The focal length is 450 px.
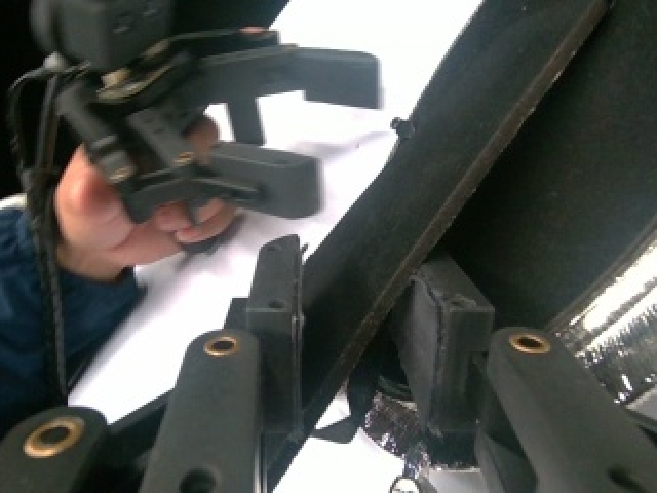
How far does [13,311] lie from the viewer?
0.264m

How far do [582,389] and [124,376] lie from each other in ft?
0.845

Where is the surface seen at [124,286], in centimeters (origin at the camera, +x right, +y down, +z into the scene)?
(-13.7, 2.7, 29.2)

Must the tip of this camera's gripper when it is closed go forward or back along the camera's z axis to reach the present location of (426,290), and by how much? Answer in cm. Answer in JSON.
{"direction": "back", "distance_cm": 3.2}

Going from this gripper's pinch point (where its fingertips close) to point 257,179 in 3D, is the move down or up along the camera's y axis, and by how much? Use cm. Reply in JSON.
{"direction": "up", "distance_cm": 3.1}

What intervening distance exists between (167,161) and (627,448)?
160 millimetres

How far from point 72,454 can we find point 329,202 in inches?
7.08

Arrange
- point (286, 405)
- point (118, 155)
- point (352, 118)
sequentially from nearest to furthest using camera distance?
point (286, 405), point (118, 155), point (352, 118)

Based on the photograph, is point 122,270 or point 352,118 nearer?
point 352,118

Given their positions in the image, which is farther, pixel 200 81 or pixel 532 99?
pixel 200 81

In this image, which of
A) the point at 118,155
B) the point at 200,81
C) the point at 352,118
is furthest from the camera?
the point at 352,118

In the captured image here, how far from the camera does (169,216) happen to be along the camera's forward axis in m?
0.231

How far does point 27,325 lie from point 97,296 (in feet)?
0.145

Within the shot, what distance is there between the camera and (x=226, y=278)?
24.6 cm

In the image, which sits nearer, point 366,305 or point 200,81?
point 366,305

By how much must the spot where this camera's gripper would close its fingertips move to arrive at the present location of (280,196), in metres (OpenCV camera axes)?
(-0.021, -0.025, 0.049)

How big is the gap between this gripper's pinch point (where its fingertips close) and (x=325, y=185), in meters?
0.125

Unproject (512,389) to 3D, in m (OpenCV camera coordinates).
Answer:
(0.025, 0.019, 0.061)

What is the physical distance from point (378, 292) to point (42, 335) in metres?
0.276

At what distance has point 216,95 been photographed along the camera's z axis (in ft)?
0.697

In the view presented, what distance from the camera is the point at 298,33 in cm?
40.5

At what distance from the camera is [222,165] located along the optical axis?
0.556 feet

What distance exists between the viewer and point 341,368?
86 millimetres

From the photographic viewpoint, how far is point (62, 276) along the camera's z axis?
0.267m

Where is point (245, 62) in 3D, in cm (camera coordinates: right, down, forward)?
(-3.9, -8.5, 20.5)

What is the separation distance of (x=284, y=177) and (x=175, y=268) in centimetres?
16.8

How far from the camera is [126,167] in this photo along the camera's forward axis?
167mm
